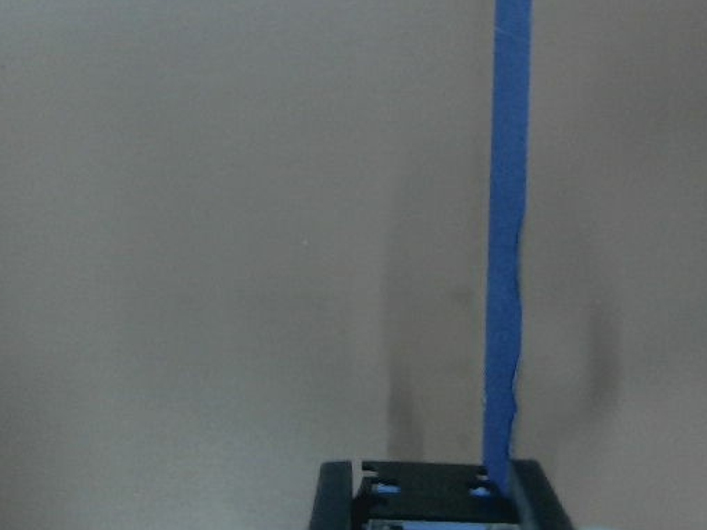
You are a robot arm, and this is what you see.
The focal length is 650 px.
Query: How far are point (42, 445) and point (75, 409) from each other? (in cm) Leave out the unit.
Result: 1.5
Query: If I'm looking through this camera, how far away is point (75, 409)? (in cm) Leave out the unit.
Result: 19.3
Query: What is the distance between the camera and point (71, 379)? (in cm) Leave out the unit.
Result: 19.3
